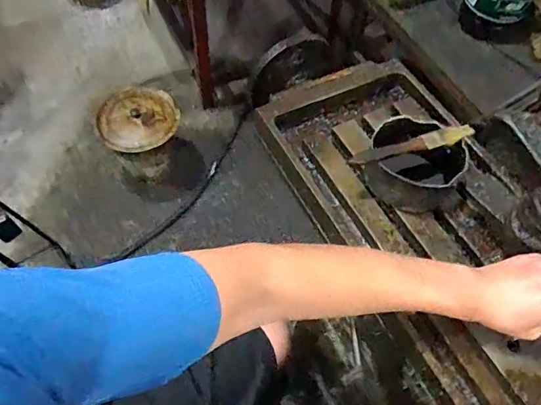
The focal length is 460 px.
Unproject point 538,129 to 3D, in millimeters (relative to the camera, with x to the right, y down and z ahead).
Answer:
(347, -95, 599)

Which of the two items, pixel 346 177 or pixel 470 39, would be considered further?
pixel 470 39

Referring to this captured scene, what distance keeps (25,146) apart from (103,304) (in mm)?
1648

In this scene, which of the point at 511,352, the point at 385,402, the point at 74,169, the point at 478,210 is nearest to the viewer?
the point at 511,352

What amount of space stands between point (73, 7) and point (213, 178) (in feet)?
3.43

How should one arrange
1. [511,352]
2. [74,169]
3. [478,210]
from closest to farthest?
[511,352] < [478,210] < [74,169]

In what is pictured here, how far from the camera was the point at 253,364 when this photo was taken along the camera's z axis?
0.66m

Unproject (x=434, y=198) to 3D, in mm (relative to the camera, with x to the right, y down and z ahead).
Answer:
(194, -5, 546)

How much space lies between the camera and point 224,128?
6.186 feet

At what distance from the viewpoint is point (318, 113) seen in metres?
0.66

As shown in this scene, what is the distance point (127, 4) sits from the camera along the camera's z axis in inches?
79.53

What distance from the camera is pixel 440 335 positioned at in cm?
48.1

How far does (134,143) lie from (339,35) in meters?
1.01

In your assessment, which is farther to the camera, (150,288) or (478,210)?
(478,210)

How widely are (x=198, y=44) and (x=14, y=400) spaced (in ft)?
7.51

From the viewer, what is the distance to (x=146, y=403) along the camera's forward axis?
1.998 feet

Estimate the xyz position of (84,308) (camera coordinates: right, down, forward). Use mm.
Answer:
(-100, 57, 248)

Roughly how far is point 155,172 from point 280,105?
3.269ft

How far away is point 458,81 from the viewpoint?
146.9 centimetres

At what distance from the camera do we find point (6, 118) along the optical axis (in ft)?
5.65

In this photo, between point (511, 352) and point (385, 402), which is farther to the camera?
point (385, 402)

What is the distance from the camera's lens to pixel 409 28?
1.53 metres

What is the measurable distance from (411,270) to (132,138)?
45.11 inches
